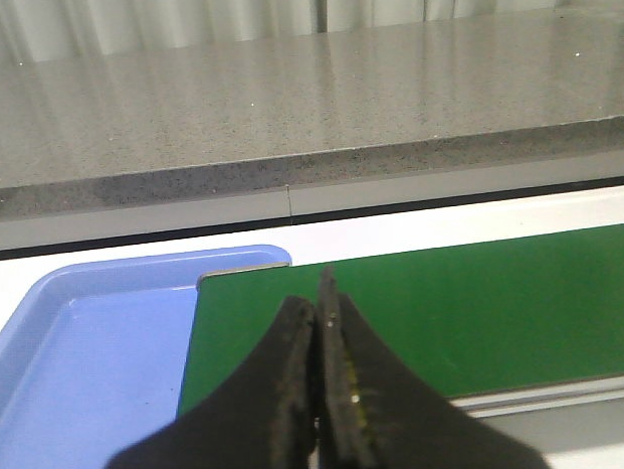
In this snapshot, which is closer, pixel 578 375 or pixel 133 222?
pixel 578 375

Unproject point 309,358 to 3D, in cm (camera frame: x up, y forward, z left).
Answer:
(-2.5, 9.9, 0.0)

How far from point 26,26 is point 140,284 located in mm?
838

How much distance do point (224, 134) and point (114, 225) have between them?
177 millimetres

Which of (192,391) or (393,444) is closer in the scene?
(393,444)

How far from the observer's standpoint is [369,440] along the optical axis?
65mm

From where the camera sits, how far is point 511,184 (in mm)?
616

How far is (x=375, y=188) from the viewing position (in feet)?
1.984

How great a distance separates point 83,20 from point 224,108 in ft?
1.836

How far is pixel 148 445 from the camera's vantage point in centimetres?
6.3

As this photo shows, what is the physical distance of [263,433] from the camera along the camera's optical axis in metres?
0.066

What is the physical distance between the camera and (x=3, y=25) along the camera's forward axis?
104.1cm

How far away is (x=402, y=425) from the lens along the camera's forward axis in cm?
6.7

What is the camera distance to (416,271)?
0.406 m

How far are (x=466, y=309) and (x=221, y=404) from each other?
317 millimetres

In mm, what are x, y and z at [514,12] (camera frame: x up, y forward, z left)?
(515, 1131, -472)

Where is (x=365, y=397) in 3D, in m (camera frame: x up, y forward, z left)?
(-0.024, 0.074, -0.008)

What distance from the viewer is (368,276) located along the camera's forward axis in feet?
1.334

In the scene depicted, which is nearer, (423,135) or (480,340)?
(480,340)

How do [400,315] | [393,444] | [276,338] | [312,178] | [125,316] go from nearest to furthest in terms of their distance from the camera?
1. [393,444]
2. [276,338]
3. [400,315]
4. [125,316]
5. [312,178]

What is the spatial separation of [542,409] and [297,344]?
0.935 feet

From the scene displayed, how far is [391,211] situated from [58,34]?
0.880 m

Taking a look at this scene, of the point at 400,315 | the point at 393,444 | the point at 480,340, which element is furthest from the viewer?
the point at 400,315
